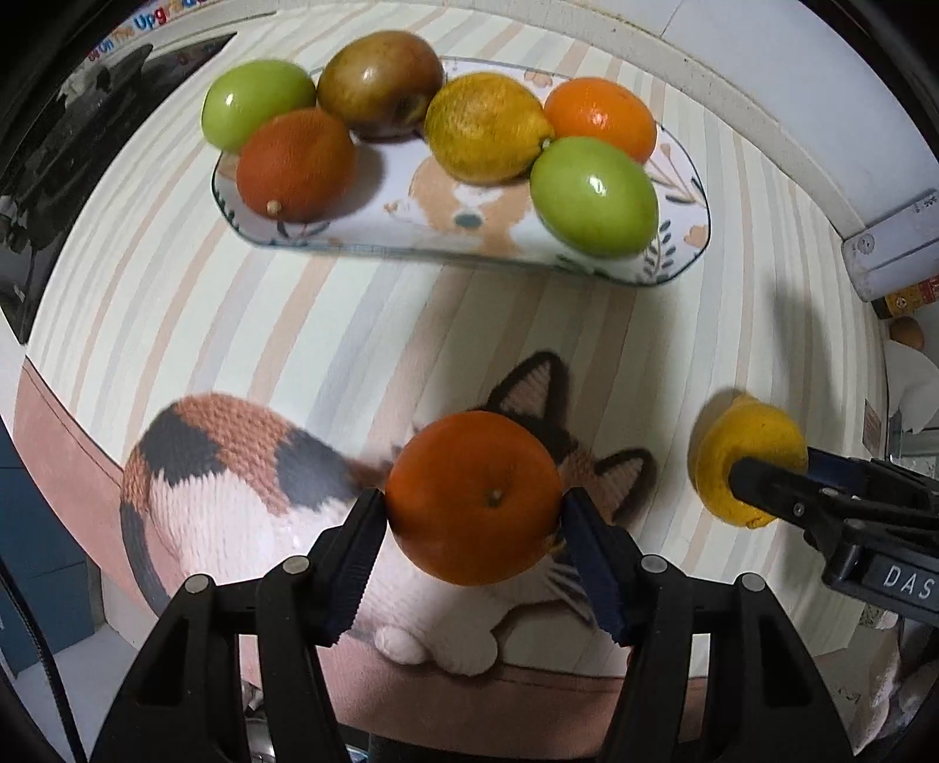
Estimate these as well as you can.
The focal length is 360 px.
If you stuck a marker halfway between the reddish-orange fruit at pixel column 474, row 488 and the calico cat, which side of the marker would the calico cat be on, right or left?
Left.

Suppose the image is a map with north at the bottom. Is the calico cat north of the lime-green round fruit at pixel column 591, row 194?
Yes.

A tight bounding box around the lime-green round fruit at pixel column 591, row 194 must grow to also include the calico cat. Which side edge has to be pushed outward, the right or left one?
Left.

